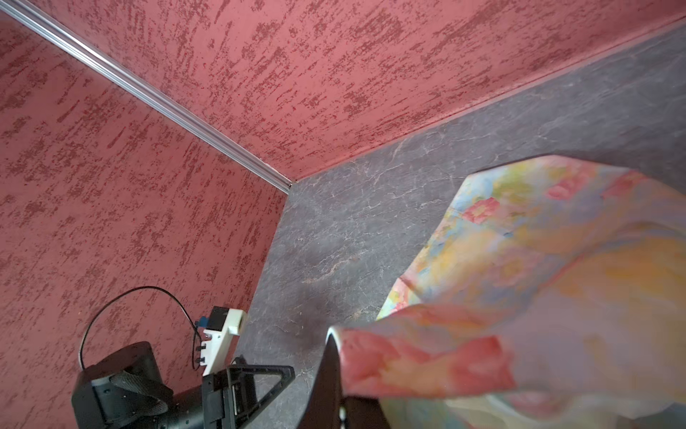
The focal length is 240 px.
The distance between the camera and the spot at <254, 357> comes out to 56.7 cm.
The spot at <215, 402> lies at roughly 28.0 cm from the camera.
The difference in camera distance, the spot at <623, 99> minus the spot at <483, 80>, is -12.7 cm.
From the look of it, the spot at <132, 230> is 57.4 cm from the camera.
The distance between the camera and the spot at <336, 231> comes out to 55.6 cm.
